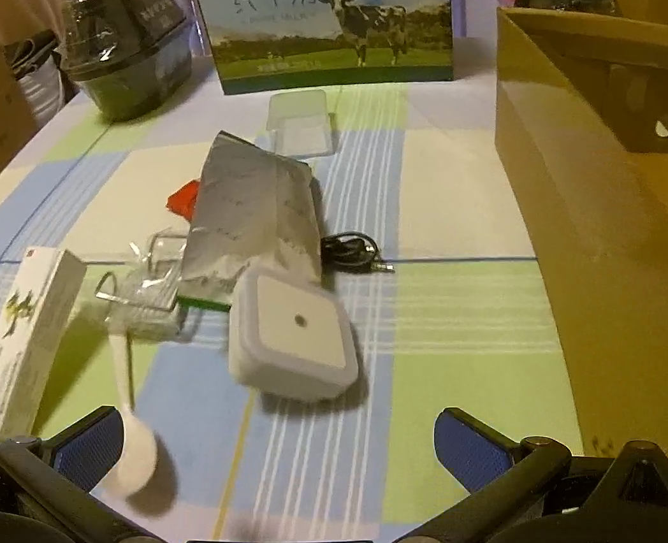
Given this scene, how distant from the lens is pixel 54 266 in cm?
25.7

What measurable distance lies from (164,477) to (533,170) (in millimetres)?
286

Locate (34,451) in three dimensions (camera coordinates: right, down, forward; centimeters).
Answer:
(-6.0, 3.6, 7.8)

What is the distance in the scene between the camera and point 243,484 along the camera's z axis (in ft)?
0.703

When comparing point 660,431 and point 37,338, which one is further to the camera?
point 37,338

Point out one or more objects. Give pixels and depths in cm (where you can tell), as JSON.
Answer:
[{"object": "white spoon", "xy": [134, 449]}, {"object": "clear lidded tub", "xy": [300, 124]}, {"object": "silver foil pouch", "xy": [255, 226], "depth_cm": 28.1}, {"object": "cardboard box", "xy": [631, 239], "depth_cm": 15.8}, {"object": "black cable", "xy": [354, 252]}]

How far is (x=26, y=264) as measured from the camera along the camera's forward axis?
263 mm

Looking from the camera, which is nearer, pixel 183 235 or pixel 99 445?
pixel 99 445

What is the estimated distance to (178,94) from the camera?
569 millimetres

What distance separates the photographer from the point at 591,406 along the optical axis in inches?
7.87

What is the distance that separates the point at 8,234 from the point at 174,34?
1.043 ft

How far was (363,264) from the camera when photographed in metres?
0.310

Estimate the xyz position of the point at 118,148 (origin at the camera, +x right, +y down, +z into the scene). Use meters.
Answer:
(-0.238, -0.141, 0.487)

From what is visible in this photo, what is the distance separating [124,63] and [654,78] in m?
0.537

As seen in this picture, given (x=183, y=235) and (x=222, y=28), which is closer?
(x=183, y=235)

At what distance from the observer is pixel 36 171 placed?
485 mm

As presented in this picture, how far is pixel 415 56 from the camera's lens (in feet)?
1.594

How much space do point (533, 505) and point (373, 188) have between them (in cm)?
31.9
